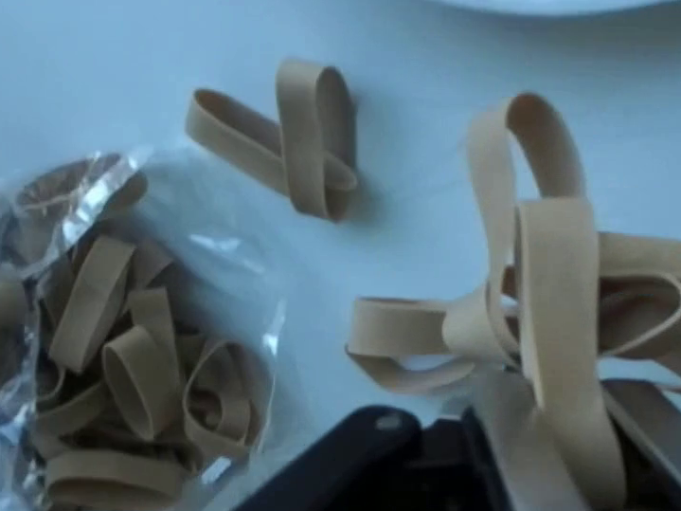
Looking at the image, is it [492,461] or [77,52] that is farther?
[77,52]

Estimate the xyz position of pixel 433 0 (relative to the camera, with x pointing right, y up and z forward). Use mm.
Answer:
(24, 66, 183)

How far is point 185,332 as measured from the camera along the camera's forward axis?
0.964ft

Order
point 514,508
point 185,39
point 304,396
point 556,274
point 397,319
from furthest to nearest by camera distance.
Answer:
point 304,396, point 185,39, point 397,319, point 556,274, point 514,508

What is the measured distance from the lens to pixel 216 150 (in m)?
0.227

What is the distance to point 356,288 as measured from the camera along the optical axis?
10.05 inches

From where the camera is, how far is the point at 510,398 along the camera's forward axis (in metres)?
0.119

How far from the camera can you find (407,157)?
0.704 ft

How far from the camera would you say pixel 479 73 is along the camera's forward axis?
0.190 m

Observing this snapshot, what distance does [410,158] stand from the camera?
0.215 metres

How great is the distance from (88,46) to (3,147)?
0.071 m

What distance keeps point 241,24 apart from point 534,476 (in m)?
0.162

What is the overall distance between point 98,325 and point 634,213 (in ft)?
0.631

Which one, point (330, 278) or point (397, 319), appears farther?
point (330, 278)

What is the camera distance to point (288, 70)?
19.5cm

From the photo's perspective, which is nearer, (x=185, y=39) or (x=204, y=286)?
(x=185, y=39)

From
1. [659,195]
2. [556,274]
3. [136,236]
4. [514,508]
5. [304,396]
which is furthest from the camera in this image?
[304,396]

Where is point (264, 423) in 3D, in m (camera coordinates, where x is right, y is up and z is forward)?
(-0.032, -0.071, 0.295)

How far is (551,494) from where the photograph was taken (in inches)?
3.55

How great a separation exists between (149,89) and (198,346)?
0.345 feet

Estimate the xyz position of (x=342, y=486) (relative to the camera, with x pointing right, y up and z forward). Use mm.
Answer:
(0, -34, 100)

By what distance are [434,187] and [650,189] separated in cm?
6.4

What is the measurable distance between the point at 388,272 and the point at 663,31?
11.8 centimetres
